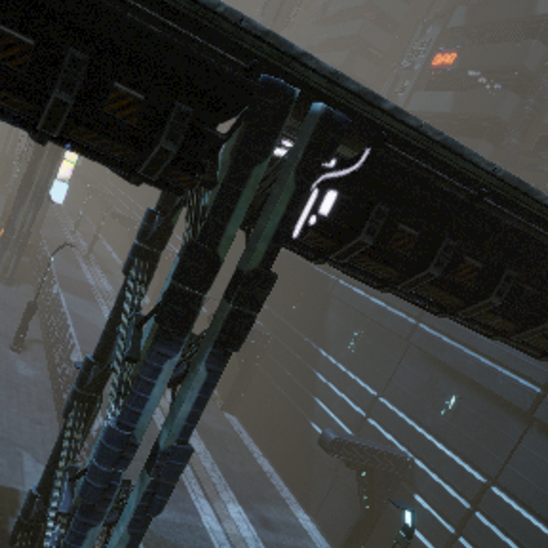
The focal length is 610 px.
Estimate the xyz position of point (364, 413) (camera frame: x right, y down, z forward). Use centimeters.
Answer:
(345, 566, 2461)

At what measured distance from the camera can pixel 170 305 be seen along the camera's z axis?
846cm

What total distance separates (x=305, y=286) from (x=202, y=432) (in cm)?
915

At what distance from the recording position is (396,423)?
75.3 feet

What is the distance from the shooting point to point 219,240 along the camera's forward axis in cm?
851

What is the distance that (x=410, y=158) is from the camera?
8.75 m

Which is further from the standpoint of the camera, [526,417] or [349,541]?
[349,541]

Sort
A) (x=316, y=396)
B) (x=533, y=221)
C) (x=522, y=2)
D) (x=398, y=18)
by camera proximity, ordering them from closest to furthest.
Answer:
(x=533, y=221) → (x=316, y=396) → (x=522, y=2) → (x=398, y=18)

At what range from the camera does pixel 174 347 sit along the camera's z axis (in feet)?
28.4

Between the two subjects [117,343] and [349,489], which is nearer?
[117,343]

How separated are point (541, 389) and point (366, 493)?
21.9ft

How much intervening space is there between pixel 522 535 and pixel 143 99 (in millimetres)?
16337

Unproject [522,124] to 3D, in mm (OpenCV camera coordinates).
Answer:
(14112, -8466, 39245)

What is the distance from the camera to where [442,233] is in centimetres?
990

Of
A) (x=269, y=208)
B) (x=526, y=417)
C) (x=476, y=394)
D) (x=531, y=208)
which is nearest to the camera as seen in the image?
(x=269, y=208)

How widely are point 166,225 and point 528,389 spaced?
44.0 feet

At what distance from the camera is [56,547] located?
9533 mm

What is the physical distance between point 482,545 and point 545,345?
9737 millimetres

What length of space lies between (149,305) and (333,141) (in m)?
41.0

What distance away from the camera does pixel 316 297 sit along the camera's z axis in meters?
30.6

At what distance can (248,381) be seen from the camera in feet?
106

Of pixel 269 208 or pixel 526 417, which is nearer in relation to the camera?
pixel 269 208

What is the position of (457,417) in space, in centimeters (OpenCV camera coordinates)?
(599, 492, 2119)
